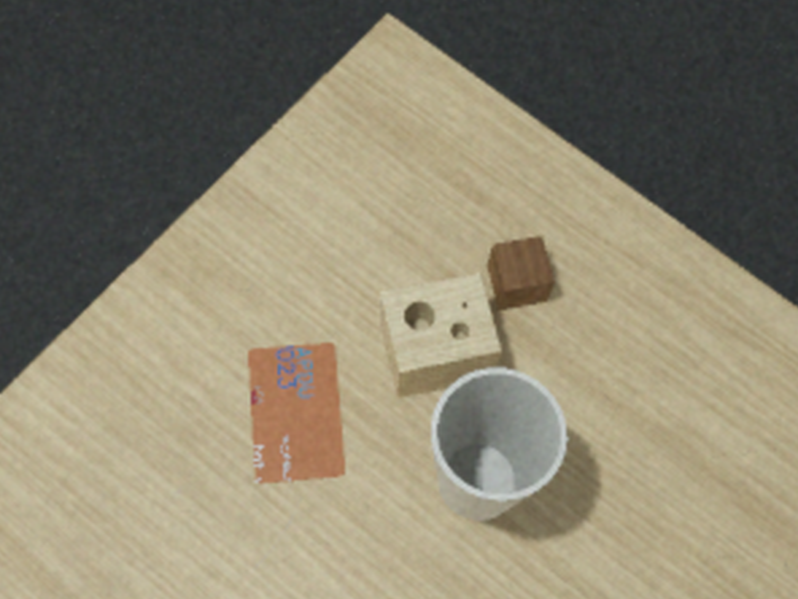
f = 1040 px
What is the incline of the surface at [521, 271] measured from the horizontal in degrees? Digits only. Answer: 1
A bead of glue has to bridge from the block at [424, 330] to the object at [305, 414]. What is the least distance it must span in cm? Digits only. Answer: 3.1
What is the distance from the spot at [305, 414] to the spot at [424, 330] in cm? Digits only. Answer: 9.3
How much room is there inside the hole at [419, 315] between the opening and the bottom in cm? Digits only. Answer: 2.8
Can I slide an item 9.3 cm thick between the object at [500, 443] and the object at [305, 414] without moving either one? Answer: Nope.
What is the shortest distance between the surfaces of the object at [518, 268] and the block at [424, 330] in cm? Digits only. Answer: 1.5
